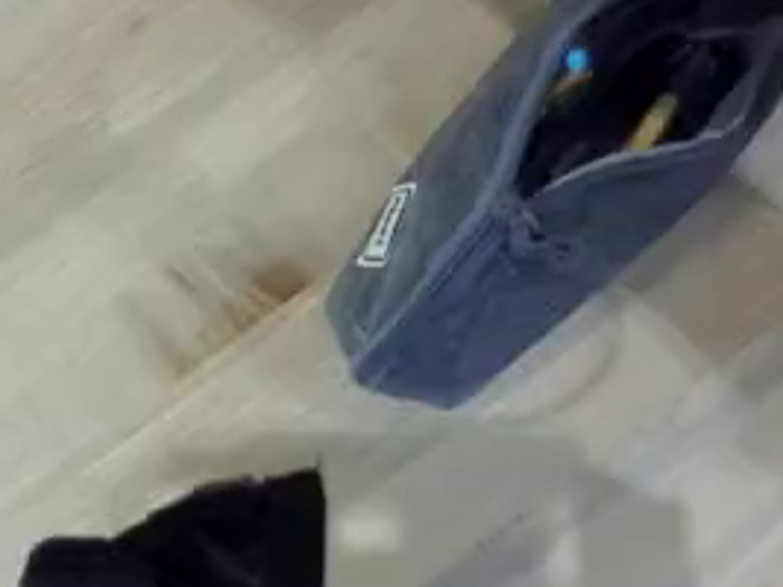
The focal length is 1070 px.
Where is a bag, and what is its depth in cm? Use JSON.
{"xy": [611, 115], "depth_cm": 45.3}
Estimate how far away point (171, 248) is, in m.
0.483
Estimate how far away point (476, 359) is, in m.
0.441
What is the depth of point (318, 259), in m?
0.482
